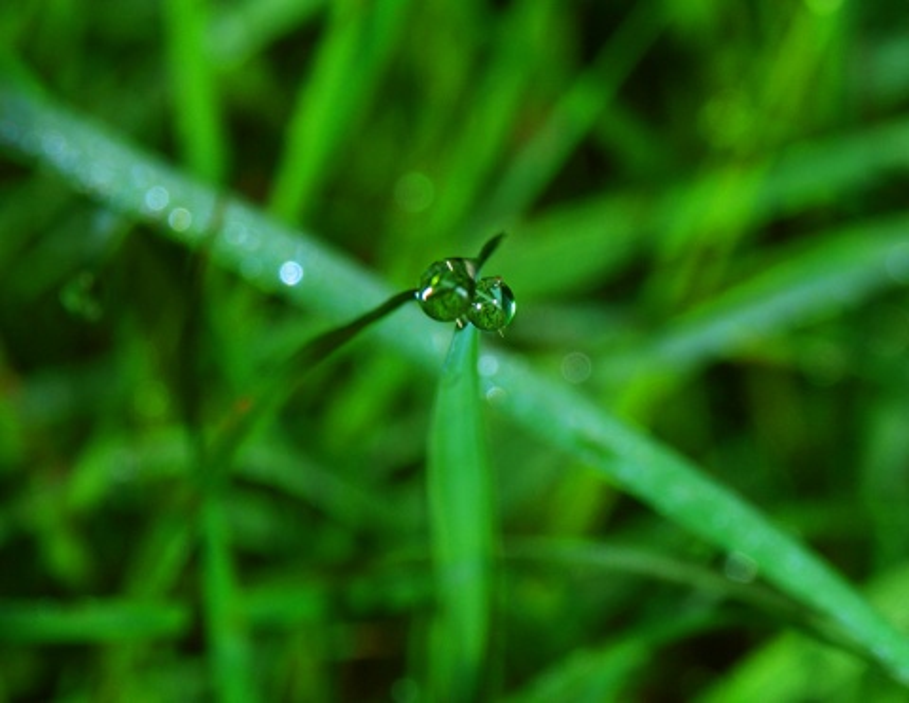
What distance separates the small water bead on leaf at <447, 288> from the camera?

7.2 centimetres, roughly.

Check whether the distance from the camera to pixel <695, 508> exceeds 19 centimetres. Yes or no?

no

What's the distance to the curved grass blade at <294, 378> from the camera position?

Roughly 8.3 centimetres from the viewpoint.

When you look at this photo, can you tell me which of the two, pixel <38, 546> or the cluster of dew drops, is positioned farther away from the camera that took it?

Pixel <38, 546>, it's more distant.

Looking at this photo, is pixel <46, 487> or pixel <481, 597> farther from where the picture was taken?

That would be pixel <46, 487>.

